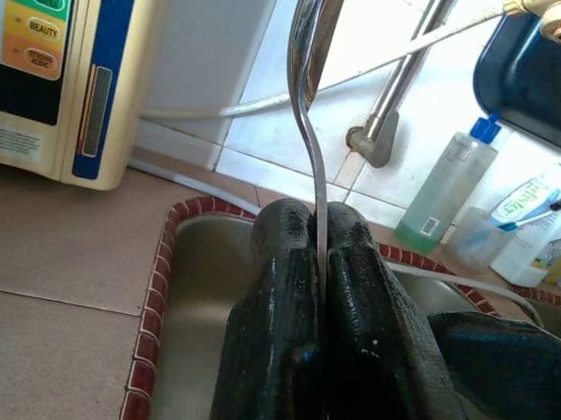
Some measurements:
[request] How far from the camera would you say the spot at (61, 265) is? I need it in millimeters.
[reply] Close to 256 millimeters.
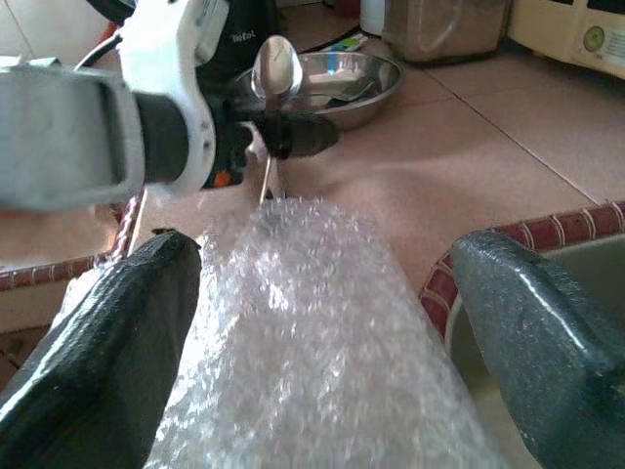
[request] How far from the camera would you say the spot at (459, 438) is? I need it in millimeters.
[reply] Close to 113 millimeters.
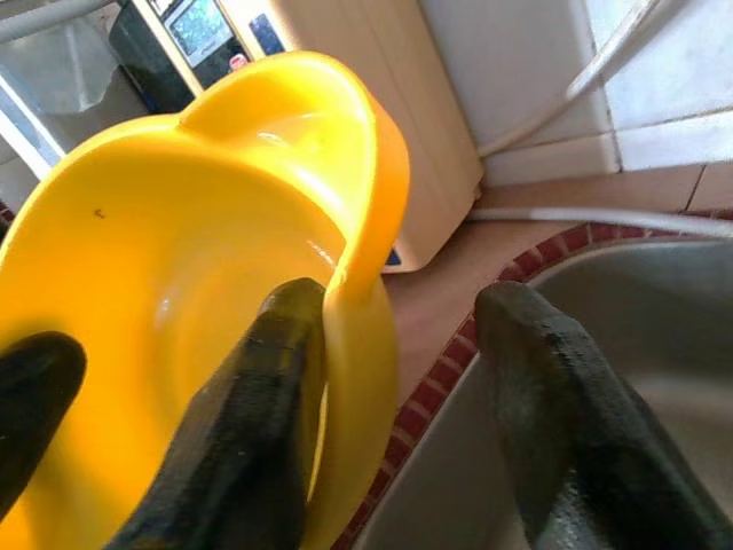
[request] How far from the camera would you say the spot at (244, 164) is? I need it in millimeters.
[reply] Close to 105 millimeters.
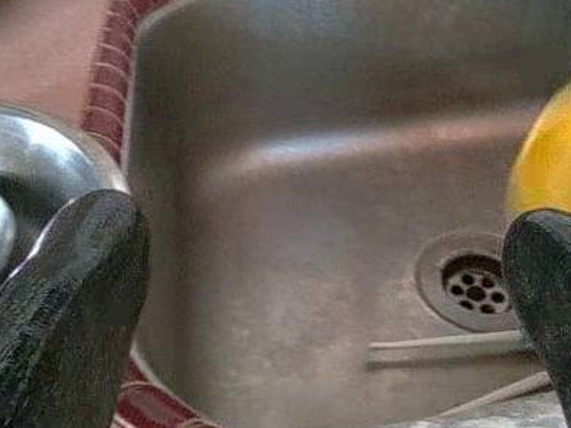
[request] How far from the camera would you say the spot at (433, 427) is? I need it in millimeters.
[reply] Close to 91 millimeters.
